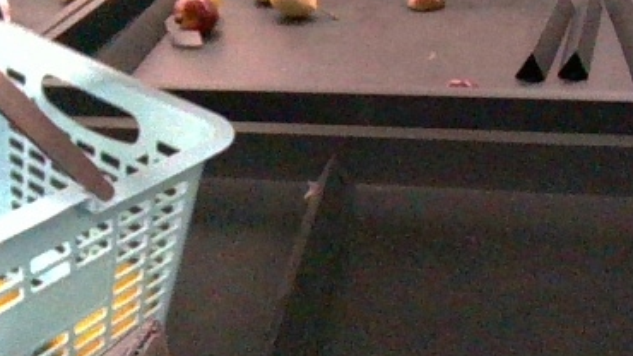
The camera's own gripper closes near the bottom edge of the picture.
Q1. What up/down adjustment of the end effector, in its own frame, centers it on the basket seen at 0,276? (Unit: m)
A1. Down by 0.116 metres.

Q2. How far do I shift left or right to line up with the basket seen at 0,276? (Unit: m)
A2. Left by 0.186 metres.

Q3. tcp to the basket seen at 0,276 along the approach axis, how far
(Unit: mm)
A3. 171 millimetres.

